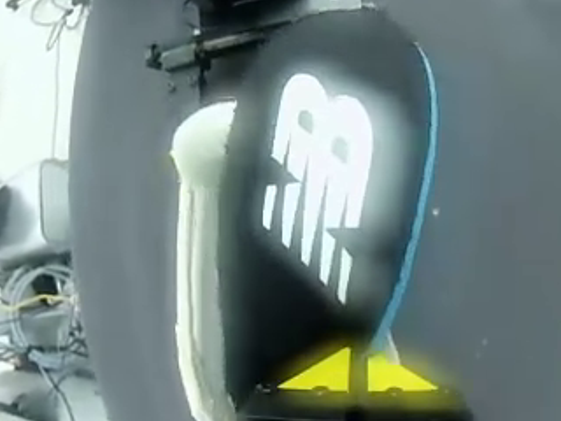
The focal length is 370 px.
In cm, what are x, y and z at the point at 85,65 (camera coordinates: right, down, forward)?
(-18.5, -12.7, 28.6)

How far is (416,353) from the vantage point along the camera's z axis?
0.199m

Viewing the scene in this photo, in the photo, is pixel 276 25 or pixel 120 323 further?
pixel 120 323

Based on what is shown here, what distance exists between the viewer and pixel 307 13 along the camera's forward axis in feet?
0.588

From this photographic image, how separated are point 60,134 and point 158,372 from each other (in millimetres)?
1343

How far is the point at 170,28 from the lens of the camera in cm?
26.8

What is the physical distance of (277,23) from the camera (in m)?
0.187

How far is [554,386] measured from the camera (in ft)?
0.571

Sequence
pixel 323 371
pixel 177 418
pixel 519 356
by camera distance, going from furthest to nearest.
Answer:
1. pixel 177 418
2. pixel 519 356
3. pixel 323 371

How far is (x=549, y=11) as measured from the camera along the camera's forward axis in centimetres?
20.5

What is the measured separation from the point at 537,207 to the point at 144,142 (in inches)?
10.78

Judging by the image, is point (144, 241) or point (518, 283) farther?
point (144, 241)

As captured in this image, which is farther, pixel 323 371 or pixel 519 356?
pixel 519 356

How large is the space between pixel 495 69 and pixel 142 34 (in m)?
0.278

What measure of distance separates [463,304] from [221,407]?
0.151m

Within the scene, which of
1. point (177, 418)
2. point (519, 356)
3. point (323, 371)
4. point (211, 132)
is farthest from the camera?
point (177, 418)

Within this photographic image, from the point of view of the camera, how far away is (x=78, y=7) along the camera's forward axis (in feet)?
4.347

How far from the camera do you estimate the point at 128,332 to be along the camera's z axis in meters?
0.242

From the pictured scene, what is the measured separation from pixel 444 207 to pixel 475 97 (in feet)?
0.262

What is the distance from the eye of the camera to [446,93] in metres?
0.216

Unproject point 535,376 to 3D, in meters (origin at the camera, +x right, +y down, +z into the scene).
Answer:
(0.158, 0.110, 0.179)

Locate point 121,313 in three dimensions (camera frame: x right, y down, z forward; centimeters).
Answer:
(-11.8, 7.2, 24.5)

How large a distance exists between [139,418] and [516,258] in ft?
0.944
